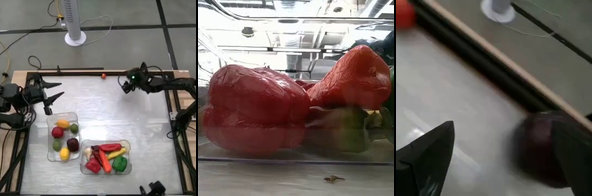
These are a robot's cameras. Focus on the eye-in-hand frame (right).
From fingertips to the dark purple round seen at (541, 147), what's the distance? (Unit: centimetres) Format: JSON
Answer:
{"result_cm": 5.2}
